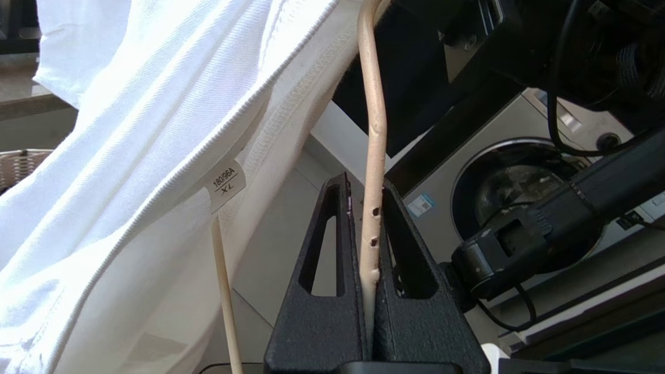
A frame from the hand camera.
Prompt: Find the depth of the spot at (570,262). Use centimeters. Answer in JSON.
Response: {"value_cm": 120}

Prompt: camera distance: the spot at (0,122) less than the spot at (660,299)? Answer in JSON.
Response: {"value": true}

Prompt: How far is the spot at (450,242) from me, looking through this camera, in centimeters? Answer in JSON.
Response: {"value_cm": 148}

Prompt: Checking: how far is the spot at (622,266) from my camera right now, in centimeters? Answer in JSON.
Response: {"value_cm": 124}

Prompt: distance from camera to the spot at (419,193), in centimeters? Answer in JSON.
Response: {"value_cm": 147}

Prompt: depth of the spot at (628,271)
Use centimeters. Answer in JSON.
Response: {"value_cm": 123}

